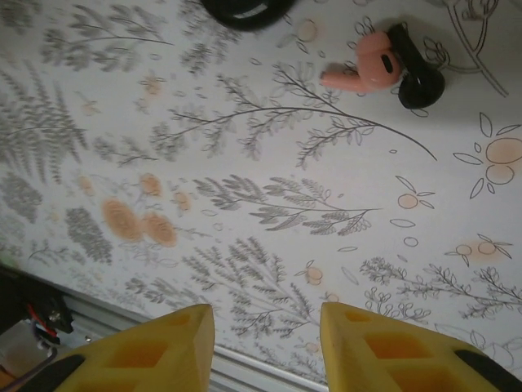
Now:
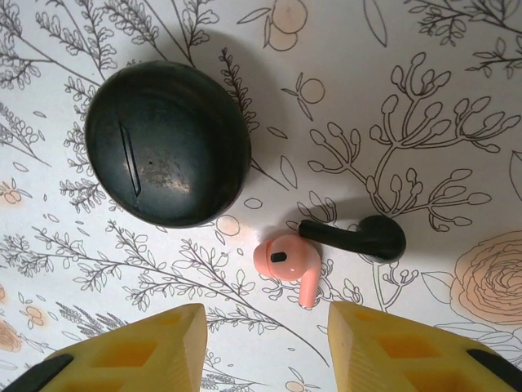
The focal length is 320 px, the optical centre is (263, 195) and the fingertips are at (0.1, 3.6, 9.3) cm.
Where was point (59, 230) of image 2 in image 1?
[186, 103]
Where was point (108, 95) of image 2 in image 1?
out of view
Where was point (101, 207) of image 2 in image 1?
[211, 64]
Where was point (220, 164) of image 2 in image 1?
out of view
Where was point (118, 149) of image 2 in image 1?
out of view
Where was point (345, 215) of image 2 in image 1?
out of view
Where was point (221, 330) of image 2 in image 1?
[324, 154]
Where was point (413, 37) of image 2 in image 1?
out of view
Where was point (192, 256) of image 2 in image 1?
[284, 80]
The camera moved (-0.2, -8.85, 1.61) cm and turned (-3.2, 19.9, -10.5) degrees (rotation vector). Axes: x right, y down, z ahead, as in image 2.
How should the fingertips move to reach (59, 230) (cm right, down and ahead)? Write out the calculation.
Match in image 1: (186, 103)
Lens distortion: small
With the camera's turn undone = (186, 103) rotated by (3.2, -19.9, 10.5) degrees = (74, 41)
Shift in y = 41 − 230 = -189 px
Pixels from centre = 41 − 195 = -154 px
Depth = (focal length × move down − pixels from centre × move ahead) / shift = (320 × (-8.85) − (-154) × 1.61) / (-189) = (-2832 − (-247.94)) / (-189) = -2584.06 / (-189) = 13.7 cm
Right of the camera = (x − centre x) × depth / focal length = (59 − 263) × 13.7 / 320 = -8.7 cm
Down from the camera = (y − centre y) × depth / focal length = (230 − 195) × 13.7 / 320 = 1.5 cm
Offset = (right, down, depth) − fingertips = (-8.7, 1.5, 13.7) − (0.1, 3.6, 9.3) = (-8.8, -2.1, 4.4) cm
Would closing now pinch that exact spot? no
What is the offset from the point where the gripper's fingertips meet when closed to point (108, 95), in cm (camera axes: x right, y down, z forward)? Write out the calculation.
Match in image 1: out of view, so can't triangulate
Depth ≈ 8.3 cm
Right of the camera = (x − centre x) × depth / focal length = (108 − 263) × 8.3 / 320 = -4.0 cm
Down from the camera = (y − centre y) × depth / focal length = (95 − 195) × 8.3 / 320 = -2.6 cm
Offset = (right, down, depth) − fingertips = (-4.0, -2.6, 8.3) − (0.1, 3.6, 9.3) = (-4.1, -6.2, -1.0) cm
Would closing now pinch that exact spot? no
